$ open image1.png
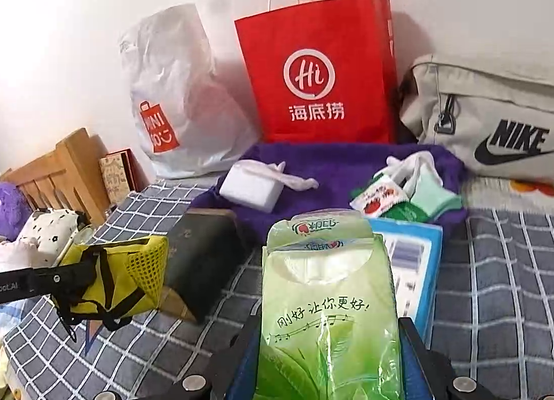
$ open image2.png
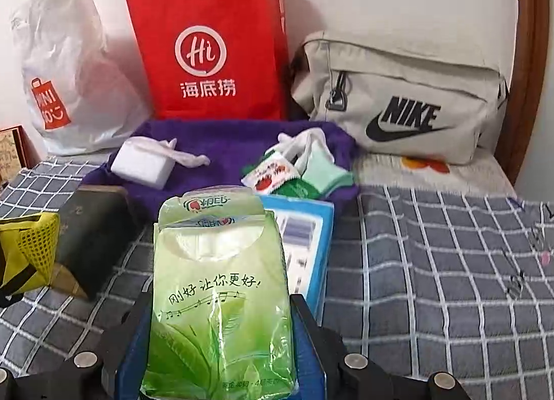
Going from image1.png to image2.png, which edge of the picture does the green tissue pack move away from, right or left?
right
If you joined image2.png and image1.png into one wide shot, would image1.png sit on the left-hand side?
yes
